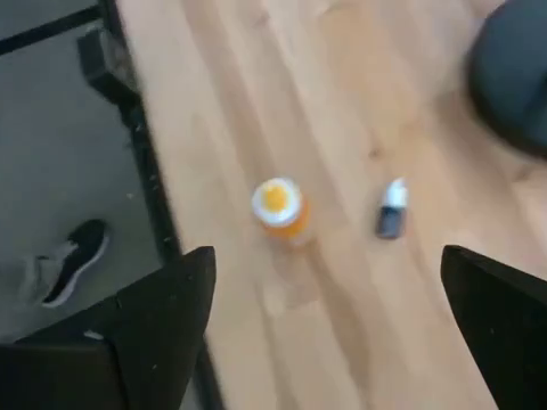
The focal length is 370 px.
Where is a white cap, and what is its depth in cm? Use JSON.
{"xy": [277, 195], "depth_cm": 21.4}
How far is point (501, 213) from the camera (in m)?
0.296
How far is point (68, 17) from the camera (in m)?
1.465
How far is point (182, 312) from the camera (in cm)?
8.2
